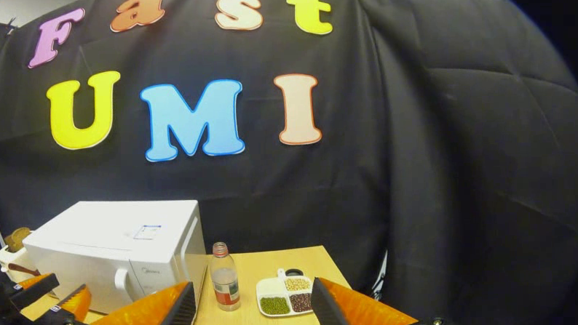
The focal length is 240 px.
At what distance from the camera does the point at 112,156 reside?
620 millimetres

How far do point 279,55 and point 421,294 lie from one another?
1.05m

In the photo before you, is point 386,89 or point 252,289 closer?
point 252,289

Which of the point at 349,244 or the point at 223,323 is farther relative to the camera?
the point at 349,244

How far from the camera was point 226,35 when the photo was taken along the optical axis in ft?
2.26

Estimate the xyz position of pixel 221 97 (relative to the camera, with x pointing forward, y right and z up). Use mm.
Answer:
(710, -210, 247)

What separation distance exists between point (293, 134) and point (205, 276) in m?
0.58

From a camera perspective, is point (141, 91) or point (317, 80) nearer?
point (141, 91)

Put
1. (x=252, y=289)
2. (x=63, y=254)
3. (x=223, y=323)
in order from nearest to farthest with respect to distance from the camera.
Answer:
1. (x=63, y=254)
2. (x=223, y=323)
3. (x=252, y=289)

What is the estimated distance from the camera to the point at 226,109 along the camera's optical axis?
0.72 metres

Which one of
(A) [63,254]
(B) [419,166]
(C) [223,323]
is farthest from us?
(B) [419,166]

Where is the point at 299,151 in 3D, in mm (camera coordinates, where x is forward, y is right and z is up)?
(804, 37, 43)

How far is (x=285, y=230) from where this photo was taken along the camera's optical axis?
812mm

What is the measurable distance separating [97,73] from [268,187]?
0.79 m

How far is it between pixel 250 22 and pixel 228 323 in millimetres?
1051

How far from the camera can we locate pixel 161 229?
1.296 ft

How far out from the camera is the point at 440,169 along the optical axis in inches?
23.55

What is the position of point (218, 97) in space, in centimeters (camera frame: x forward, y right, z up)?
(70.8, -21.9, 24.7)

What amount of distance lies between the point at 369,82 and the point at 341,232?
66.3cm

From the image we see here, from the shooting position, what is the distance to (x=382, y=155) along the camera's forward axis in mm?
815

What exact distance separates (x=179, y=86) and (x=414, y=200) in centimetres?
86.0

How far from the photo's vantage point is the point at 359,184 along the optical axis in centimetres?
84.8

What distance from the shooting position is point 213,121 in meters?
0.71
